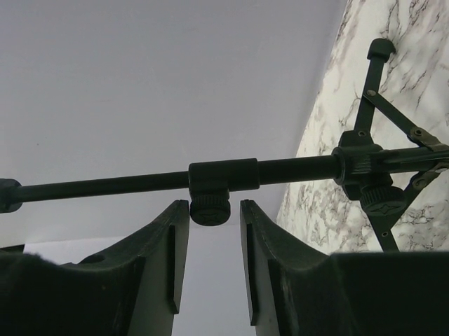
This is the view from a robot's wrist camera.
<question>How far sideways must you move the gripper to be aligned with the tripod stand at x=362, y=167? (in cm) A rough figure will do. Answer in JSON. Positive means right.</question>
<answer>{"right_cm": 8}</answer>
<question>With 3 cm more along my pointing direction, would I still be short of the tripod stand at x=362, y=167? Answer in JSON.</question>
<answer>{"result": false}</answer>
